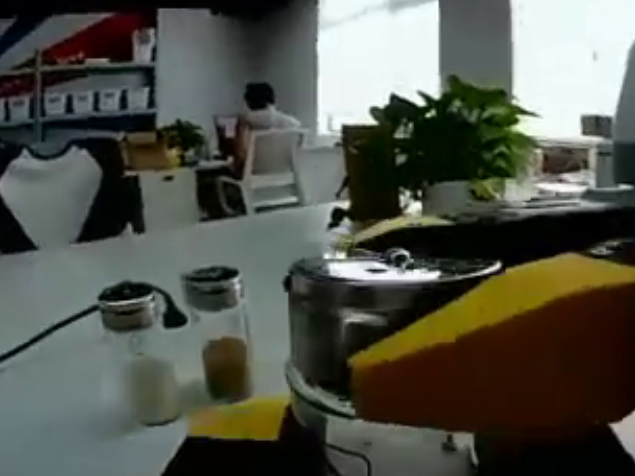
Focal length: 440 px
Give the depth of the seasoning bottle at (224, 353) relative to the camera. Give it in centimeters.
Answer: 40.3
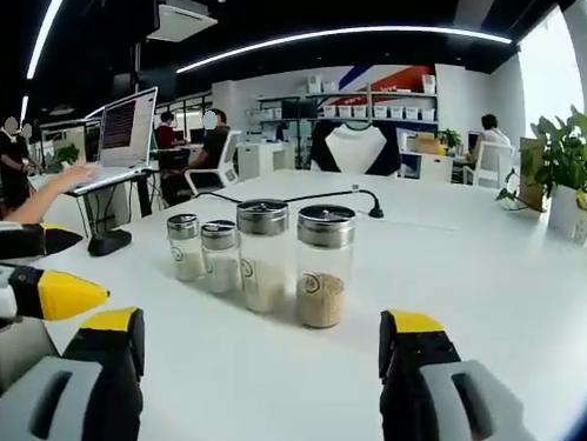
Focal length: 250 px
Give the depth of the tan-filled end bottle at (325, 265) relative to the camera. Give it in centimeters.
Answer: 22.4
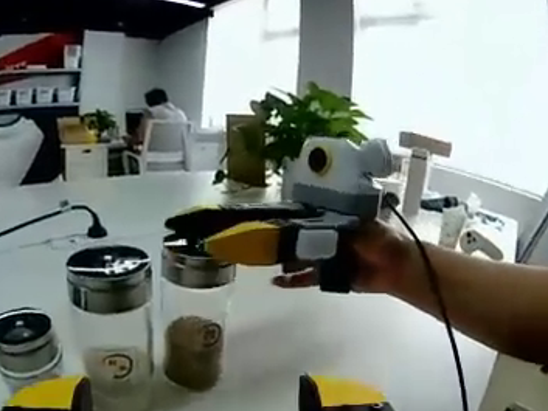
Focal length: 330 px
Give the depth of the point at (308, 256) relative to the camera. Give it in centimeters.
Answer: 22.6
